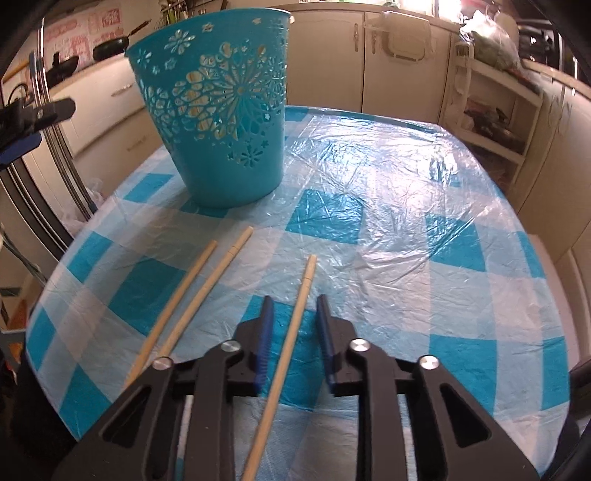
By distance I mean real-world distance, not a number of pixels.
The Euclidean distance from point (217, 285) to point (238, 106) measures 0.120 m.
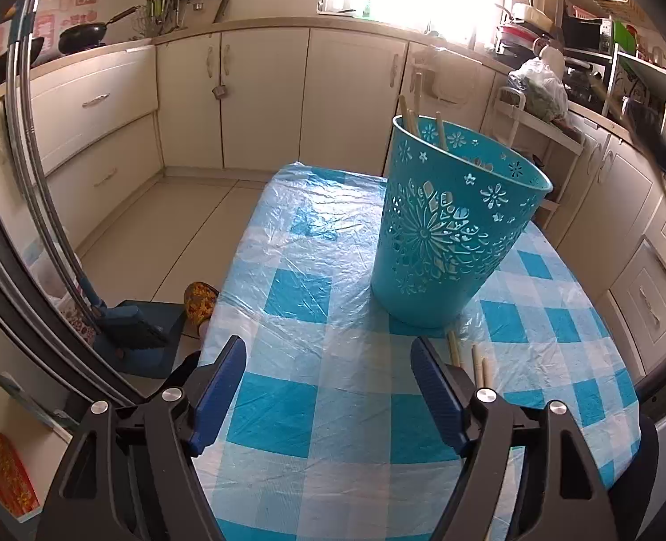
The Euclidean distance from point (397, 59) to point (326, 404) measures 1.090 m.
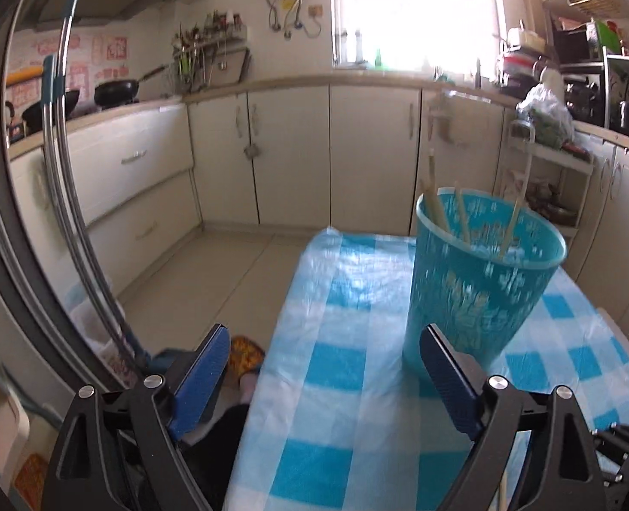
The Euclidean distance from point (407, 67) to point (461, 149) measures 0.757 m.
